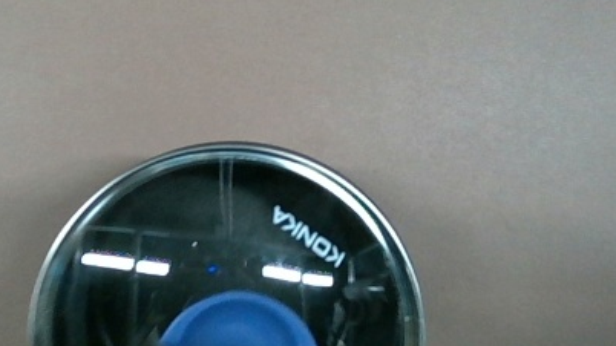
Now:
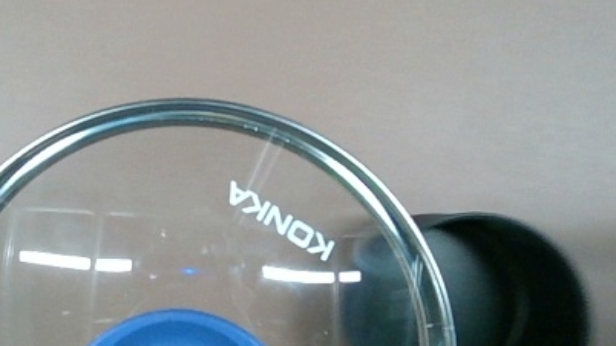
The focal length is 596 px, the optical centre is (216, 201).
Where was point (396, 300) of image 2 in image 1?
moved
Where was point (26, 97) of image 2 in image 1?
out of view
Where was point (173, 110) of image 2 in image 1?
moved
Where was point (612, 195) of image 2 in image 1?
[498, 135]
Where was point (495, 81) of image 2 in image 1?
out of view
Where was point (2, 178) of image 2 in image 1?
moved
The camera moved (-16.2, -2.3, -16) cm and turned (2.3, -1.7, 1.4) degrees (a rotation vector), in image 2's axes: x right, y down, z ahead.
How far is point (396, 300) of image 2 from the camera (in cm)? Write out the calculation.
In image 1: it moved, so can't triangulate
Estimated depth ≈ 19.4 cm
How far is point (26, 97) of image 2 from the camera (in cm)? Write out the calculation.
In image 1: out of view, so can't triangulate
Estimated depth ≈ 50.0 cm
